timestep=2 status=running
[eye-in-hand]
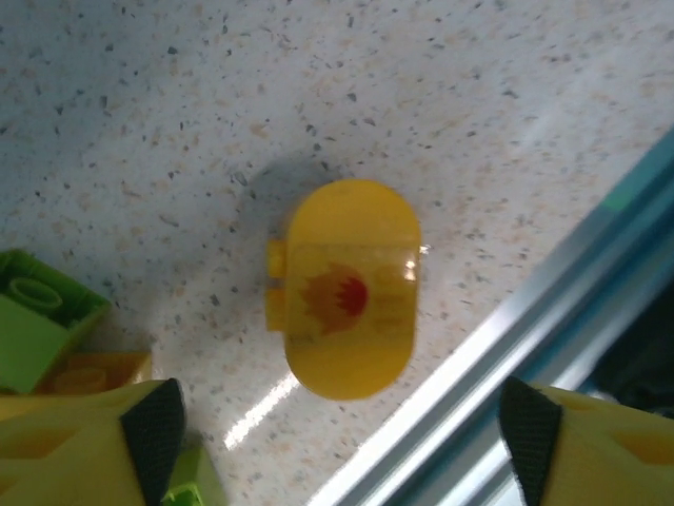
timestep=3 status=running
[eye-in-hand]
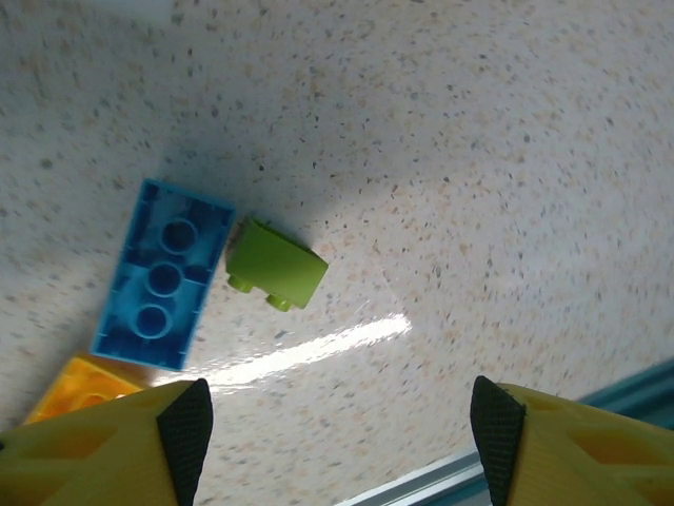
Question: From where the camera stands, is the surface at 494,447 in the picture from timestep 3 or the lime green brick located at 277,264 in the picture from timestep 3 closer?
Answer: The surface at 494,447 in the picture from timestep 3.

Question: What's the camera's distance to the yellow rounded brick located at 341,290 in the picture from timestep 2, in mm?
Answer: Approximately 112 mm.

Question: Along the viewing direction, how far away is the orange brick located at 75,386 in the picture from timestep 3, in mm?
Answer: Approximately 144 mm.

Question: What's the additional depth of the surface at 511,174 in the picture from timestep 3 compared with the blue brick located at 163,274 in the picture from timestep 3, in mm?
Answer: Approximately 53 mm.

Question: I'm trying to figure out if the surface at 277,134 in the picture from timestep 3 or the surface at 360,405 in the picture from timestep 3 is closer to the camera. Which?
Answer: The surface at 277,134 in the picture from timestep 3.

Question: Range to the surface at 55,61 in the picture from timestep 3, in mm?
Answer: Approximately 142 mm.

